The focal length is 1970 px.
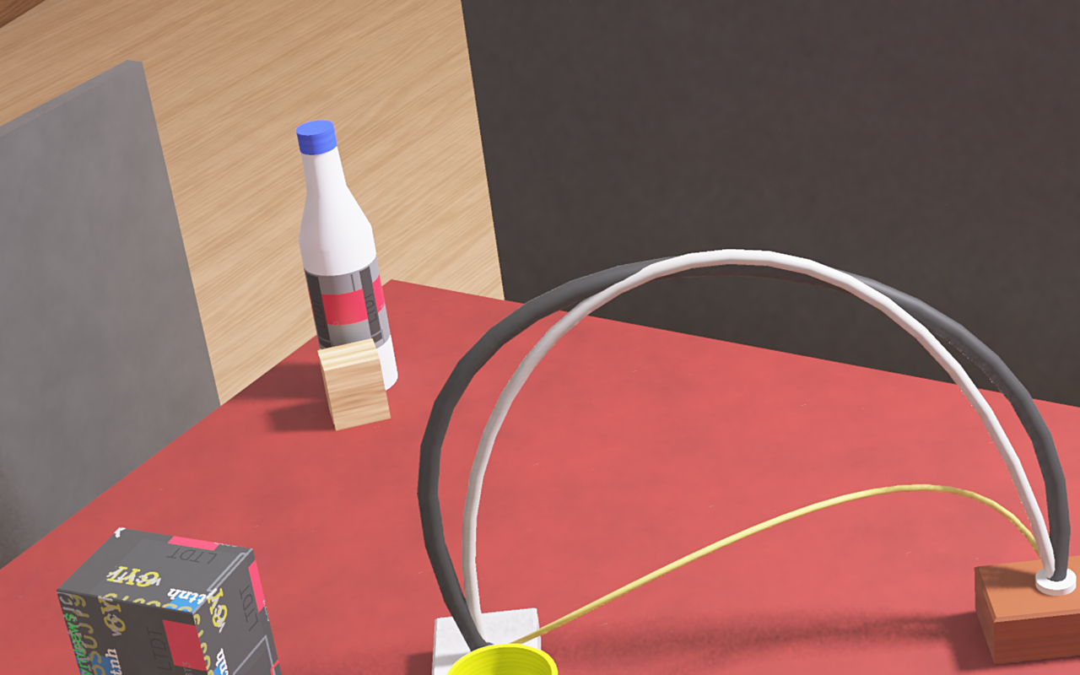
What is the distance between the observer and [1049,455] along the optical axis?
122.6cm

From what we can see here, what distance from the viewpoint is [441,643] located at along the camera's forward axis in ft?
4.22

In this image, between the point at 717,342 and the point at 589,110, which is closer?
the point at 717,342

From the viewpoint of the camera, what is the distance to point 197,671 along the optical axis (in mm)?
1093

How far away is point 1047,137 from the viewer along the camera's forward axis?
1.61 metres

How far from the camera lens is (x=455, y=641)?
128.5 centimetres

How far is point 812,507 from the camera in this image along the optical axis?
48.04 inches

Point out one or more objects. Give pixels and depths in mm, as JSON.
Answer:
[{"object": "block", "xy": [354, 384], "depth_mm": 1585}]

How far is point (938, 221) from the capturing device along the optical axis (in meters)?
1.70

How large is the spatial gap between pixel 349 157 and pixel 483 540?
2.73m

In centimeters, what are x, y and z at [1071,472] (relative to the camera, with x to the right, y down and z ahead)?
(38.2, 9.7, 142.0)

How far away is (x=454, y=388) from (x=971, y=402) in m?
0.32

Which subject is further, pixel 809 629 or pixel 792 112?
pixel 792 112

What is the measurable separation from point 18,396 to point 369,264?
434 millimetres

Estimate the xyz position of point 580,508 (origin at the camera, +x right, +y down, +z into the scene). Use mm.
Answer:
(30, 126, 1456)

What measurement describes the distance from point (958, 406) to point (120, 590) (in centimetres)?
70.0

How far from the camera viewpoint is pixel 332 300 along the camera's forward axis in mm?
1600

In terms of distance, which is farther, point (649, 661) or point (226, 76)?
point (226, 76)
